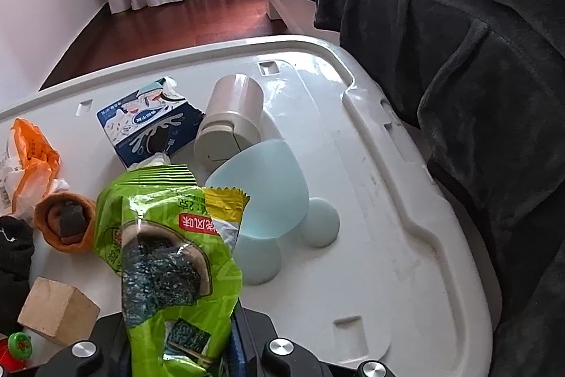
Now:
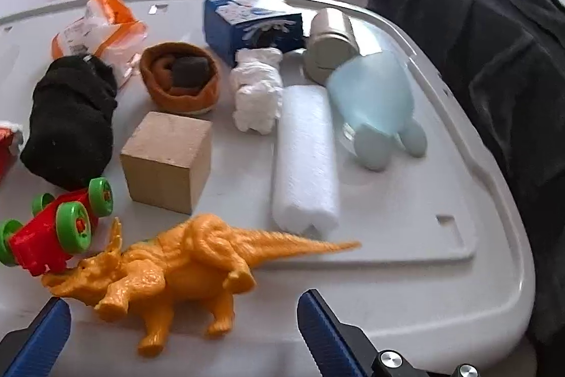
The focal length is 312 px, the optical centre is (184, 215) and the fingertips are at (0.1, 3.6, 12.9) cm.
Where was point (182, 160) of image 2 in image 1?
[51, 330]
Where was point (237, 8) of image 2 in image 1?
[122, 119]
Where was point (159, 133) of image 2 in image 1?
[39, 302]
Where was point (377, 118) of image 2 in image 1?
[258, 225]
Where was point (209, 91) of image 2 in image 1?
[88, 238]
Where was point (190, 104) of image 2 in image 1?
[77, 250]
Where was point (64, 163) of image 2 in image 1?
out of view
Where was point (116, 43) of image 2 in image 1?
[24, 189]
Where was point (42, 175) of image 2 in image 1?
out of view
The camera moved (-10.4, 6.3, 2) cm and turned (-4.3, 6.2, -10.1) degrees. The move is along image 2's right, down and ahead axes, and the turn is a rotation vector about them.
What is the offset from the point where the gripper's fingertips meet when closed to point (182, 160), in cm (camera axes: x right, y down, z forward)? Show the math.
In image 1: (51, 330)
Lens distortion: too large to triangulate
Estimated depth ≈ 13.5 cm
Right of the camera = (x − centre x) × depth / focal length = (182 − 184) × 13.5 / 312 = -0.1 cm
Down from the camera = (y − centre y) × depth / focal length = (160 − 215) × 13.5 / 312 = -2.4 cm
From the fingertips = (right, down, depth) − fingertips = (-0.1, -2.4, 13.5) − (0.1, 3.6, 12.9) = (-0.2, -6.0, 0.6) cm
Between the fingers? no
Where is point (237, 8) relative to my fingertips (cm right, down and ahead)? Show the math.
In image 1: (122, 119)
Lens distortion: too large to triangulate
Estimated depth ≈ 21.1 cm
Right of the camera ≈ 4.3 cm
Down from the camera ≈ -16.9 cm
From the fingertips = (right, down, depth) − fingertips = (4.3, -16.9, 21.1) − (0.1, 3.6, 12.9) = (4.2, -20.5, 8.2) cm
Between the fingers? no
